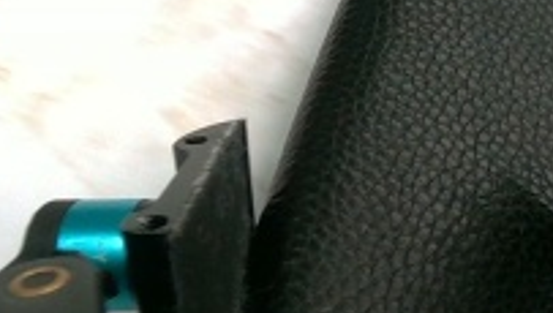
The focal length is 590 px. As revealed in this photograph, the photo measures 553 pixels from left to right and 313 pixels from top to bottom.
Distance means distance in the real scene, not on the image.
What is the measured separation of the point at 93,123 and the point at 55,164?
1.1 centimetres

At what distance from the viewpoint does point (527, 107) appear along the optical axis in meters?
0.104

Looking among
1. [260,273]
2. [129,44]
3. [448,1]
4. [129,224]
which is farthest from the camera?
[129,44]

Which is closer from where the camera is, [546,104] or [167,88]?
[546,104]

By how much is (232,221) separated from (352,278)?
0.020 m

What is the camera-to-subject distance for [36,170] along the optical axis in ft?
0.403

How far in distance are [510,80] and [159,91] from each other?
72 mm

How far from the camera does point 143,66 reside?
133mm

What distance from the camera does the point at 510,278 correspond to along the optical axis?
0.296 ft

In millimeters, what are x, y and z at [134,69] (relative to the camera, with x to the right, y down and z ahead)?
(-29, -18, 133)

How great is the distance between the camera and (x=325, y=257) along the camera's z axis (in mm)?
91

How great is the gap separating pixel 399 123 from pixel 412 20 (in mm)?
24

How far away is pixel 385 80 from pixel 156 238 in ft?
0.181

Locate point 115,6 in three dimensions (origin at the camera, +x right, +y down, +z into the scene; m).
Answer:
(-0.035, -0.033, 0.140)

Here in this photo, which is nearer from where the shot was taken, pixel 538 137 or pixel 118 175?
pixel 538 137

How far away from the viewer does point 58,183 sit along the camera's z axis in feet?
0.398

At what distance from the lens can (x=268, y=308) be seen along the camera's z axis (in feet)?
0.288

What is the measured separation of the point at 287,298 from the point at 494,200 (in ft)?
0.127

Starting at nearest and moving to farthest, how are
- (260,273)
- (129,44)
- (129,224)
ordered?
1. (129,224)
2. (260,273)
3. (129,44)

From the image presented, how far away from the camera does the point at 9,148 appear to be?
0.409ft

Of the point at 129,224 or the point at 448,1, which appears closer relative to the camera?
the point at 129,224

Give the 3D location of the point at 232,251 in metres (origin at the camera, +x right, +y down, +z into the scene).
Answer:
(-0.006, 0.014, 0.087)

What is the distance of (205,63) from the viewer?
13.4cm
